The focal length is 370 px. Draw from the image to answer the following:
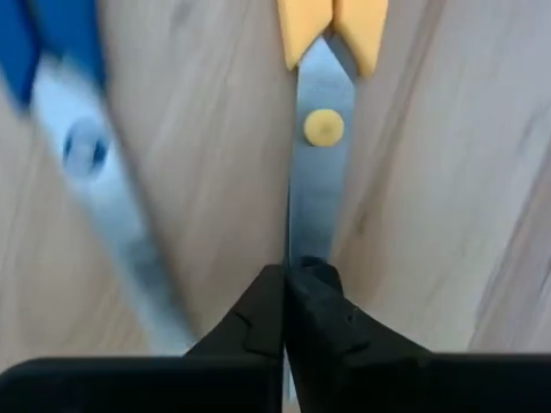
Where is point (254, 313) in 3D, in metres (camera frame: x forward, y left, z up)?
(0.072, 0.004, -0.021)

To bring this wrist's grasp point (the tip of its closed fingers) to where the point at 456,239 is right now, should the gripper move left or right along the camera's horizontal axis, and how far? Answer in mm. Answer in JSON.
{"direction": "right", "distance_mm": 46}

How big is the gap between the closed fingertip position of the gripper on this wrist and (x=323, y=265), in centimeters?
1.8

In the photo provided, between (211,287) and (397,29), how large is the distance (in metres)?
0.080

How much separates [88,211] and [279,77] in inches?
2.32

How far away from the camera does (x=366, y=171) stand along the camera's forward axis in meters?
0.097

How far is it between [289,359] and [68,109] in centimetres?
8.0

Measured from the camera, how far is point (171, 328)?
96mm

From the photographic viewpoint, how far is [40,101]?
0.268ft

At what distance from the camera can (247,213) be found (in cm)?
9.6

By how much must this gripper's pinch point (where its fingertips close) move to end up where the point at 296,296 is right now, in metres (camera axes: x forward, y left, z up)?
(-0.026, -0.004, 0.000)

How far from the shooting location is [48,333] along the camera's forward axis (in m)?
0.096

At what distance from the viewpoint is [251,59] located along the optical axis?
0.091 meters

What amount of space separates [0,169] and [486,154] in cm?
12.5

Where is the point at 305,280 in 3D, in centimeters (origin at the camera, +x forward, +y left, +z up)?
(9.2, -0.7, -1.8)

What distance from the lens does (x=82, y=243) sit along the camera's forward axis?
0.094 m

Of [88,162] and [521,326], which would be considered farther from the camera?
[521,326]

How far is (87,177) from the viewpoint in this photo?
86mm

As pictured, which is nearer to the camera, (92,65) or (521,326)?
(92,65)

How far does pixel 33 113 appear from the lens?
8.8 cm

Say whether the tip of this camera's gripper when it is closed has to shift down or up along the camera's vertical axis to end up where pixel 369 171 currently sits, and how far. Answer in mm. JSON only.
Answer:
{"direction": "up", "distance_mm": 29}

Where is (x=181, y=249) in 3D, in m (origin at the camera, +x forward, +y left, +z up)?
(0.096, 0.025, -0.011)

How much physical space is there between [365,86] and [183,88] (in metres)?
0.045

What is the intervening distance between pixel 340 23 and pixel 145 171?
0.194ft
